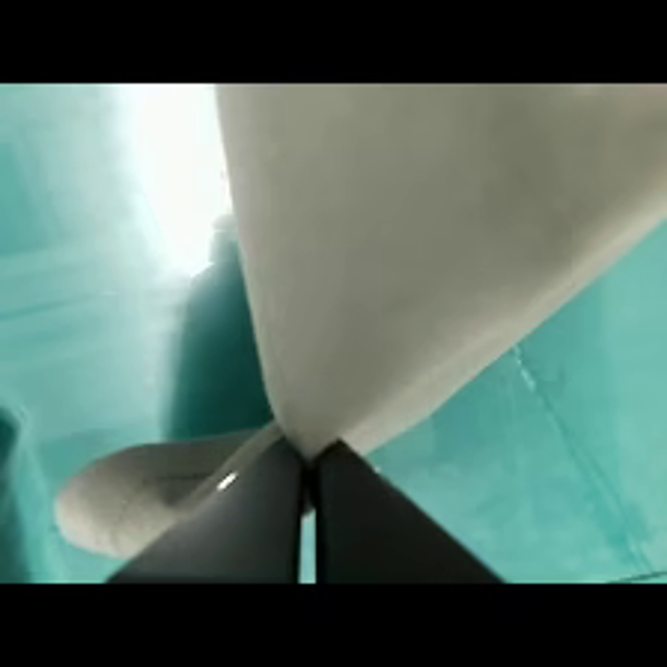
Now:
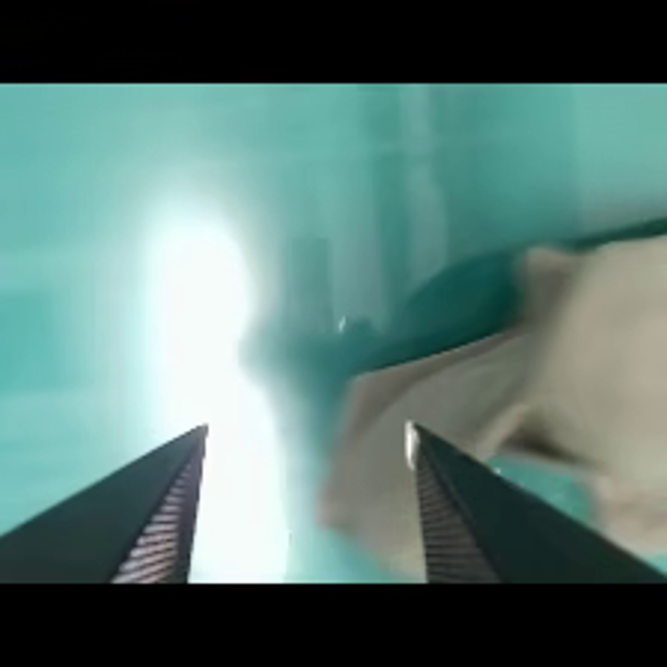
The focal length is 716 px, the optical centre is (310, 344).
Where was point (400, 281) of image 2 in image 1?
out of view
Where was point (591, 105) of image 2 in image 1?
out of view
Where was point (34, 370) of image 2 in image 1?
out of view
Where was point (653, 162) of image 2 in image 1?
out of view
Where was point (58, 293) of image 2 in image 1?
out of view
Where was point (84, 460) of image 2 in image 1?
out of view
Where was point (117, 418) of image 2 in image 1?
out of view
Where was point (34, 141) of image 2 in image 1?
out of view
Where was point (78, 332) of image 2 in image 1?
out of view
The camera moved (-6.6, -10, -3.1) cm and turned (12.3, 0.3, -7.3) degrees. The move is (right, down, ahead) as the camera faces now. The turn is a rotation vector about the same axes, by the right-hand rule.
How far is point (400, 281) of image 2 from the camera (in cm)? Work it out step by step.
Same point in image 1: out of view, so can't triangulate
Depth by eye: about 33.3 cm
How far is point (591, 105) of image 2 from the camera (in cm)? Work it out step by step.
Same point in image 1: out of view, so can't triangulate
Depth by eye: about 32.8 cm
